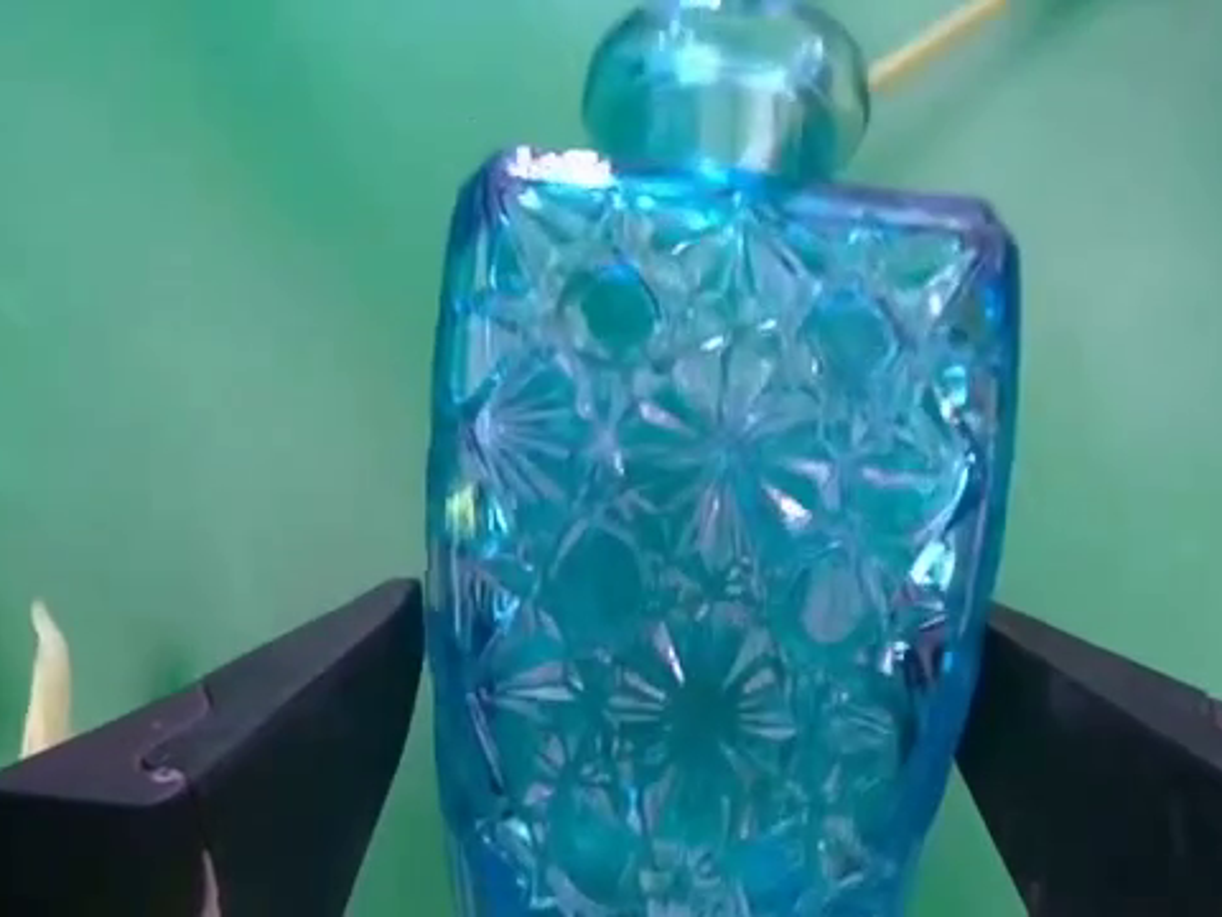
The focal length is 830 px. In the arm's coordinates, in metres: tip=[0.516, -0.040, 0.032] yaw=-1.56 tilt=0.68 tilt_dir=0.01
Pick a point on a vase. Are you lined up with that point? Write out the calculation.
Vase: pixel (714, 510)
Spot straight below the gripper: (682, 611)
Error right in the image ≈ 0.003 m
Error up in the image ≈ 0.008 m
Image right, in the arm's axes = (cos(yaw), sin(yaw)) = (cos(-1.56), sin(-1.56)) = (0.011, -1.000)
Image up, in the arm's axes = (-sin(yaw), cos(yaw)) = (1.000, 0.011)
Move = error right × image right + error up × image up = 0.003 × (0.011, -1.000) + 0.008 × (1.000, 0.011) = (0.008, -0.003) m
Target = tip + move = (0.516, -0.040) + (0.008, -0.003) = (0.524, -0.043) m
Distance to move = √(0.008² + (-0.003)²) = 0.009 m
Lined up (within 0.02 m)? 0.009 < 0.02, so yes
